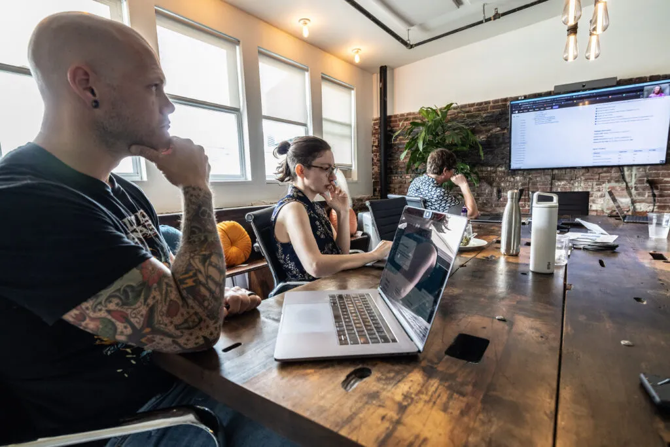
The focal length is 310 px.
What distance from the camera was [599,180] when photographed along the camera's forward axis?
3748 millimetres

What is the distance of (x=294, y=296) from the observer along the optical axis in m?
0.94

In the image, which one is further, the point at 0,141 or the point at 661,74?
the point at 661,74

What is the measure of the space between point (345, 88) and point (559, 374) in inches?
201

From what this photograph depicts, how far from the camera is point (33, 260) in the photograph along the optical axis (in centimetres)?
55

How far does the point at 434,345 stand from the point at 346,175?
468cm

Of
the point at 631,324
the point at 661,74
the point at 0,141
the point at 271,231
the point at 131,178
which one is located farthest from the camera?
the point at 661,74

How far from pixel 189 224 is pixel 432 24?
4314mm

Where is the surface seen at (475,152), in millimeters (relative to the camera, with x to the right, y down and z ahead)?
(2047, -1031, 4453)

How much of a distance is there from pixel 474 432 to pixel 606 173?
4.61m

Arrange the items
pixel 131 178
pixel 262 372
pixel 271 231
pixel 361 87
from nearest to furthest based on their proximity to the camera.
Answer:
pixel 262 372 < pixel 271 231 < pixel 131 178 < pixel 361 87

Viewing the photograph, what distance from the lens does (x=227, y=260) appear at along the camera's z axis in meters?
2.65

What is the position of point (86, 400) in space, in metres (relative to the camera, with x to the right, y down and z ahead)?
(-0.54, 0.38, 0.66)

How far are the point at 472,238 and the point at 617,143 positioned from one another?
10.6 ft

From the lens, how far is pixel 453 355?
0.61 m

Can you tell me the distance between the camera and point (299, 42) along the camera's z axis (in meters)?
4.10

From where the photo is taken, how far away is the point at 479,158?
14.5 feet

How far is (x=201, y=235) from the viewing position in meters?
0.72

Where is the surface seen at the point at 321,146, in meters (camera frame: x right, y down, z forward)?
(-0.07, -0.39, 1.55)

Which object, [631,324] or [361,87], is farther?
[361,87]

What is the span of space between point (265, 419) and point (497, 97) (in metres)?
4.89

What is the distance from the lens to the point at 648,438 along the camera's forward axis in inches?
15.7

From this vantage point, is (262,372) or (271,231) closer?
(262,372)
